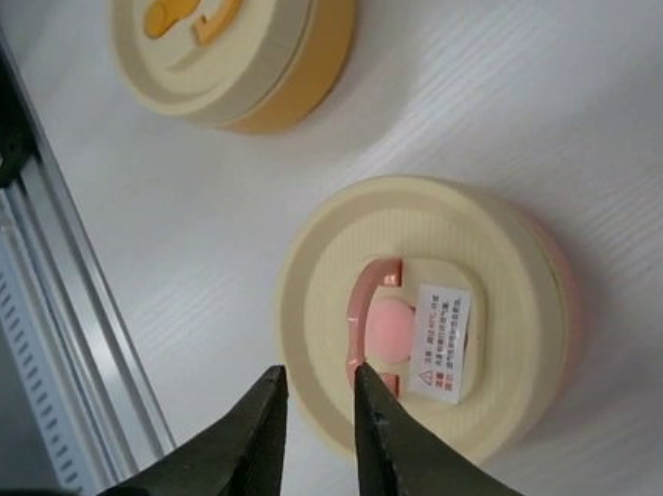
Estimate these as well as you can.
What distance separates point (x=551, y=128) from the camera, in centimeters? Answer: Somewhere near 25.9 centimeters.
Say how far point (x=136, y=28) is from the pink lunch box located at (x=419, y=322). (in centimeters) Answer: Roughly 21.1 centimeters.
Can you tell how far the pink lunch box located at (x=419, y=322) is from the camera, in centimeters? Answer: Around 21.8 centimeters.
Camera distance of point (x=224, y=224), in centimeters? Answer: It's roughly 36.1 centimeters from the lens.
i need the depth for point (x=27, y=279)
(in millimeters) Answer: 473 millimeters or so.
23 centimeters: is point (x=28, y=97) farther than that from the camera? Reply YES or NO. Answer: YES
